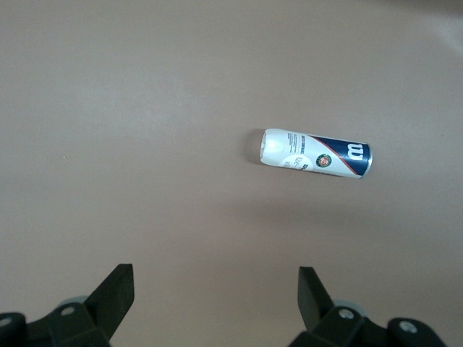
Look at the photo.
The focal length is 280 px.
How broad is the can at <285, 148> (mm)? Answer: 71 millimeters.
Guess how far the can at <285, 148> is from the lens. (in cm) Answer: 54.0 centimeters.
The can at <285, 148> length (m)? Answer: 0.220 meters.
